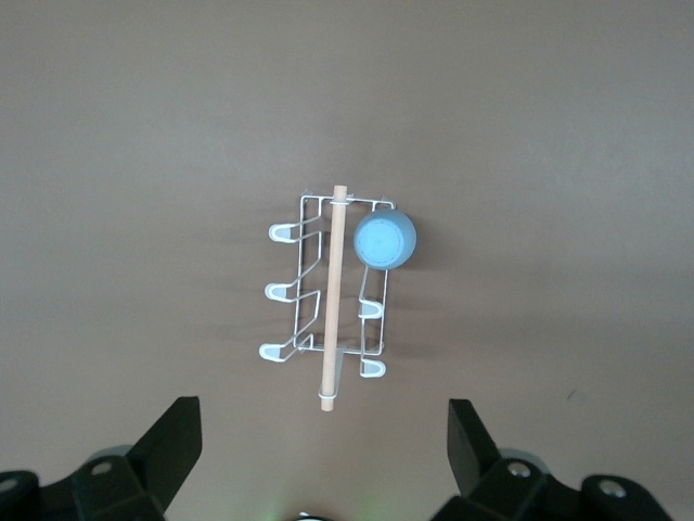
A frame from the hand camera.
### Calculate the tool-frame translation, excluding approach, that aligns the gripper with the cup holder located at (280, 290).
Move 69 mm left and 6 mm up.

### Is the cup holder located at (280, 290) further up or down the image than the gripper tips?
In the image, the cup holder located at (280, 290) appears further up.

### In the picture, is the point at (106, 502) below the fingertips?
Yes.

